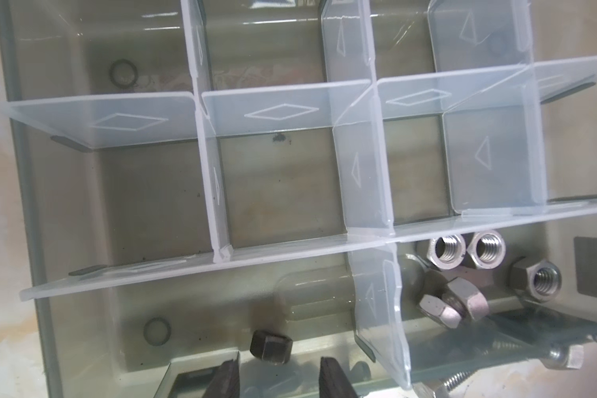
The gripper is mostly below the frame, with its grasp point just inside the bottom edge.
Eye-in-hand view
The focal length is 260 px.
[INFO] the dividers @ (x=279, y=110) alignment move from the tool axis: 0 inches to the right, then 3 inches up
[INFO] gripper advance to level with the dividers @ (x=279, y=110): 3 inches
